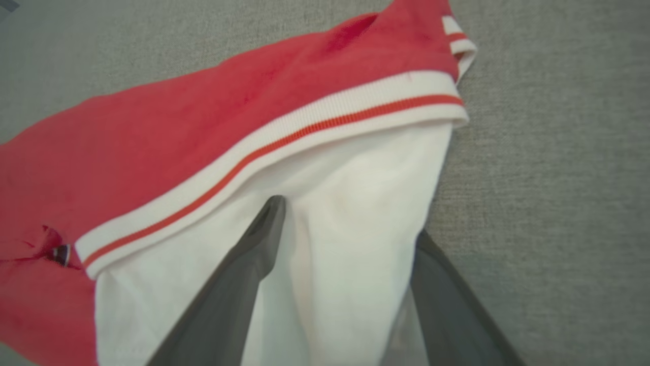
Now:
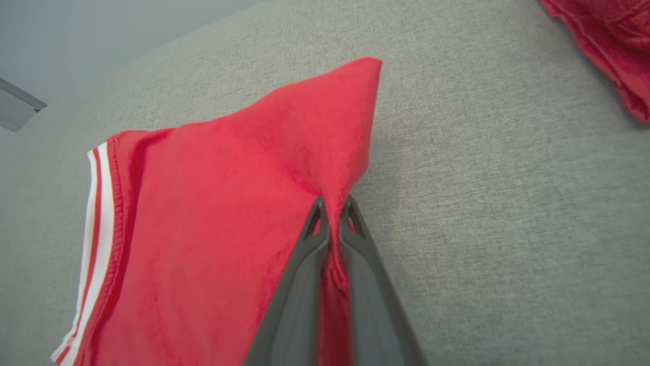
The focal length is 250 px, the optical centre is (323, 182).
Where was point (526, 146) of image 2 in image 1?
out of view
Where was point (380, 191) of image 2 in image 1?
[559, 98]
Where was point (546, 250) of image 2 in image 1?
out of view
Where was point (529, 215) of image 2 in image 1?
out of view
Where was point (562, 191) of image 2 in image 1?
out of view
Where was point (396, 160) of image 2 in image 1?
[585, 52]
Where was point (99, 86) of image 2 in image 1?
out of view
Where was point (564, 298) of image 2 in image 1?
out of view
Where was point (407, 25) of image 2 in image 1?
out of view
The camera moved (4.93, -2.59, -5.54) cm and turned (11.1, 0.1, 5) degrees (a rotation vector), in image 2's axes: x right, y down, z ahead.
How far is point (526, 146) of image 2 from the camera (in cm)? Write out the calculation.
In image 1: out of view, so can't triangulate
Depth ≈ 13.3 cm
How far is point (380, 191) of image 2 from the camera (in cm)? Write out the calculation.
In image 1: (559, 98)
Lens distortion: too large to triangulate
Depth ≈ 14.7 cm
